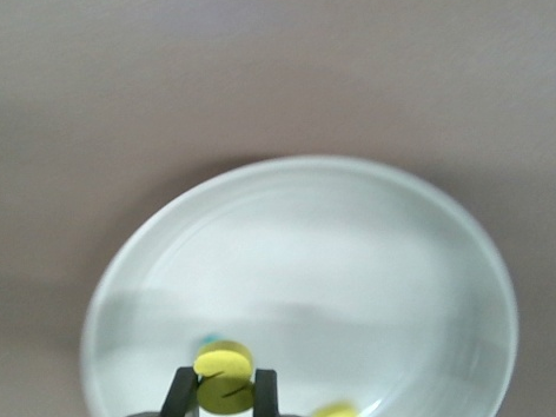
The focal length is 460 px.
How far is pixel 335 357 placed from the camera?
0.233 m

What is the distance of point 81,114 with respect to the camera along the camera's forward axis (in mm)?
198

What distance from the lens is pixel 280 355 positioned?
0.755 ft

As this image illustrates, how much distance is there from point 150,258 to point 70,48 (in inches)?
3.75

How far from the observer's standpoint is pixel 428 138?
21.3 centimetres

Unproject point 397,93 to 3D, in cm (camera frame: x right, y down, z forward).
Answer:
(5.3, -5.1, 20.7)

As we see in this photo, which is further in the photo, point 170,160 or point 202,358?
point 170,160

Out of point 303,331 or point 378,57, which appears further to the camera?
point 303,331

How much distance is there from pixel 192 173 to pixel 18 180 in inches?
3.15

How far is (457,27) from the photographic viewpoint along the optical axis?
0.202m

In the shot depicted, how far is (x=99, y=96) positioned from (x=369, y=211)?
13.0 cm

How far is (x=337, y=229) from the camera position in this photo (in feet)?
0.699

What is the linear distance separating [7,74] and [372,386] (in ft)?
0.756

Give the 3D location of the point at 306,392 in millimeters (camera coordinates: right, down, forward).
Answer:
(15, 98, 237)

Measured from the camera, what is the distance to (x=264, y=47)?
19.8 cm

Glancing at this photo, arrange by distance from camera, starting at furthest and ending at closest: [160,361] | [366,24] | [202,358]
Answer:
[160,361]
[366,24]
[202,358]

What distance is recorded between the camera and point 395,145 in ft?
0.697

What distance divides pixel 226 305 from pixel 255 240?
0.036 m

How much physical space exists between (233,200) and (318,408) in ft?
0.409

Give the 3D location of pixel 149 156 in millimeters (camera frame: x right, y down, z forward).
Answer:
(-58, -24, 205)

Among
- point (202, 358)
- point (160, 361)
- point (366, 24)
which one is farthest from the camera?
point (160, 361)

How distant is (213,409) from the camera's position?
0.496ft
